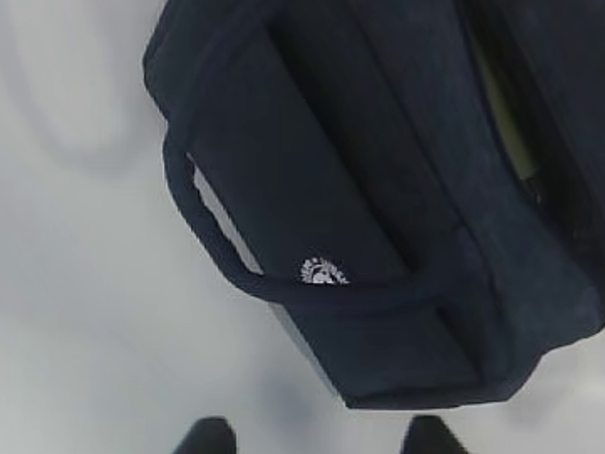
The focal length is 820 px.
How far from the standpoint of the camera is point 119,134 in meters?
0.443

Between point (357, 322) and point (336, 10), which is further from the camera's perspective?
point (357, 322)

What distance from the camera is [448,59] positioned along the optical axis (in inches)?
11.81

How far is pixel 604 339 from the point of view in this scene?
20.15 inches

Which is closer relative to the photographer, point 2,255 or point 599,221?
point 599,221

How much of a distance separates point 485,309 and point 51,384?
23.3cm

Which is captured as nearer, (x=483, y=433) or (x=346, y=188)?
(x=346, y=188)

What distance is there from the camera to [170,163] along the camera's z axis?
32.3 centimetres

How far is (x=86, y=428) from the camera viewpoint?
0.415m

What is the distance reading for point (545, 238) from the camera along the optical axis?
309mm

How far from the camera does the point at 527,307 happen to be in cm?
29.2

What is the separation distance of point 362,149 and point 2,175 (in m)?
0.205

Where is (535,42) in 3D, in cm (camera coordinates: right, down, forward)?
(9.4, -7.4, 33.5)

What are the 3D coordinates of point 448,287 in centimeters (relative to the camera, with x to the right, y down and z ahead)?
(5.1, 2.1, 29.0)

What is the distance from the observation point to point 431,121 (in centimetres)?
29.0

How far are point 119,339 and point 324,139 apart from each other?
0.169 m

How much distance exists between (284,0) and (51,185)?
190 mm

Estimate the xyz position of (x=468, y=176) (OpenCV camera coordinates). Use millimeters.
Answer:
(59, -18, 292)

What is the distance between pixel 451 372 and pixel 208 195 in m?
0.175

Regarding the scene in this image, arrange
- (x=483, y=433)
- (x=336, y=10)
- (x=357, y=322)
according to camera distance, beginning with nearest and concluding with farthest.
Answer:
(x=336, y=10) < (x=357, y=322) < (x=483, y=433)

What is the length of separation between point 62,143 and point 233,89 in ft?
0.453

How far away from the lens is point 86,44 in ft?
1.461

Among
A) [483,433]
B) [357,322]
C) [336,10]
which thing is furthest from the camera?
[483,433]
